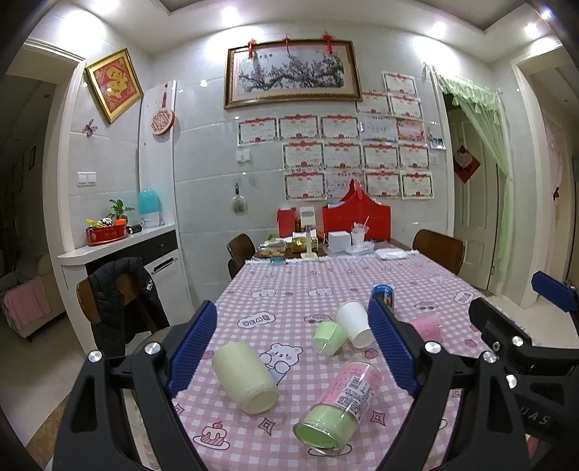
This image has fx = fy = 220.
black jacket (x, y) ... (107,297)
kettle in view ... no
3D distance between the point at (173,197) and the cream cup at (244,376) ... 155.3 centimeters
d(the point at (304,92), the small green cup at (328,337)) ... 150.9 centimeters
white paper cup pixel ... (355,323)
